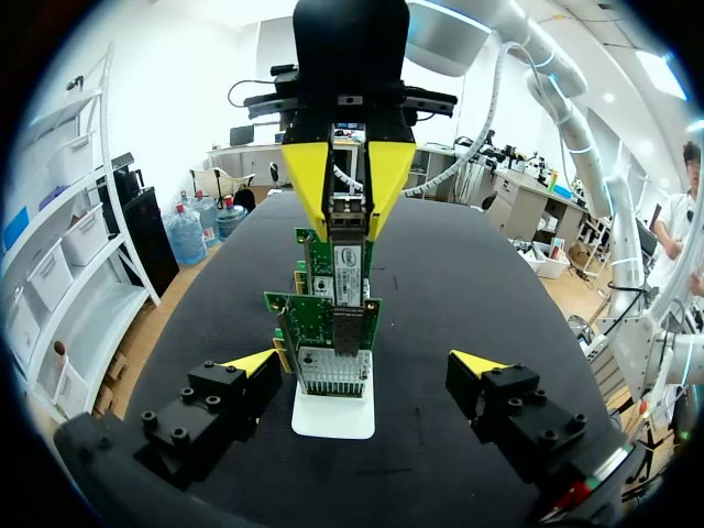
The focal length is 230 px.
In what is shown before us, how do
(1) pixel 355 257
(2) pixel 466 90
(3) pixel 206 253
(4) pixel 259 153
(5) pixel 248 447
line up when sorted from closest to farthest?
(1) pixel 355 257 → (5) pixel 248 447 → (3) pixel 206 253 → (2) pixel 466 90 → (4) pixel 259 153

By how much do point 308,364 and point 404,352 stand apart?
0.15 m

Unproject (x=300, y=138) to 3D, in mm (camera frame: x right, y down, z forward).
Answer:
(-37, -78, 118)

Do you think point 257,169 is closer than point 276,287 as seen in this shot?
No

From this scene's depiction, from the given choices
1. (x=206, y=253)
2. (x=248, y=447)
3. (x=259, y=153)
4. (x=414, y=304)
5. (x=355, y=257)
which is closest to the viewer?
(x=355, y=257)

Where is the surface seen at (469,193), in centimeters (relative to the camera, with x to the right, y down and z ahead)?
(115.6, -82.9, 224.2)

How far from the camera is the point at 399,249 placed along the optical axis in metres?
0.45

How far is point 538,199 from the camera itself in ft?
5.05

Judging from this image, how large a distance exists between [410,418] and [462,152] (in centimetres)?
267.4

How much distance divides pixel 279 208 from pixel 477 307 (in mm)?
518

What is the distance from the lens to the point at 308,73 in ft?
0.36

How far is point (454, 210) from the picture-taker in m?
0.65

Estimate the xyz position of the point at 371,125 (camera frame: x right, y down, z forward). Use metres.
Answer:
(0.005, -0.087, 0.121)

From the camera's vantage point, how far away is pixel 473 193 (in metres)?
2.17

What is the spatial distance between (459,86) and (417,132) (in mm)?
929

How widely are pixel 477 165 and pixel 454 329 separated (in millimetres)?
2364

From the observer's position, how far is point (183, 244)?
137.5 cm

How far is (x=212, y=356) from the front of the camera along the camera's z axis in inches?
8.92

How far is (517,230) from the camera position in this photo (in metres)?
1.73

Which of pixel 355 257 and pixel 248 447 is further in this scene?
pixel 248 447

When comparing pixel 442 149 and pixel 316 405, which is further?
pixel 442 149

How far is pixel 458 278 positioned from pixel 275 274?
31.6 centimetres

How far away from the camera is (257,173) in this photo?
9.256ft
